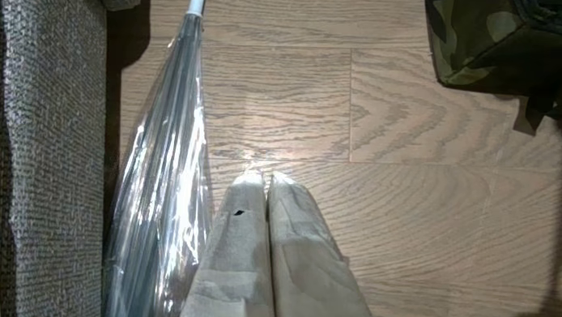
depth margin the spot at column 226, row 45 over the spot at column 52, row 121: 30 centimetres
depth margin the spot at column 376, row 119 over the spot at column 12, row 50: 35 centimetres
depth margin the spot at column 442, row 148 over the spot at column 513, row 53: 9 centimetres
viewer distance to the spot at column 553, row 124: 65 centimetres
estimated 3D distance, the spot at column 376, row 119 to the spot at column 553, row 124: 20 centimetres
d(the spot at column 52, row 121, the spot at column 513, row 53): 43 centimetres
